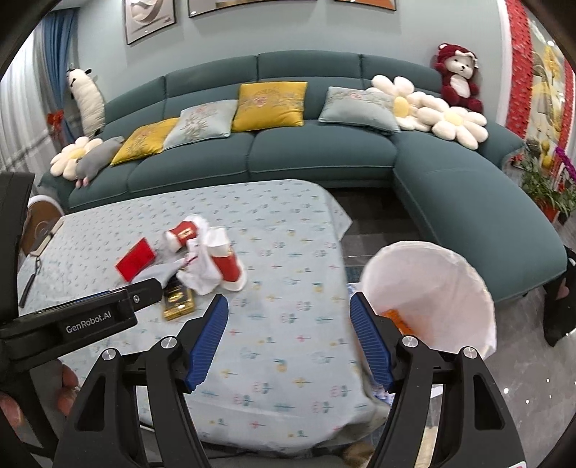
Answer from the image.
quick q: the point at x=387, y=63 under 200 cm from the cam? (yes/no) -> Yes.
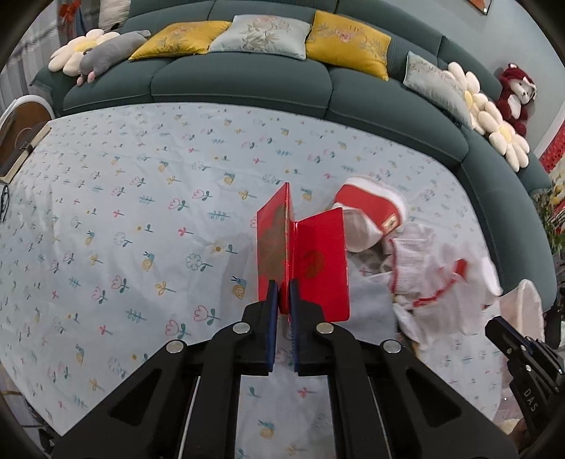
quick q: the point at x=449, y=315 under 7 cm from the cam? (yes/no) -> No.
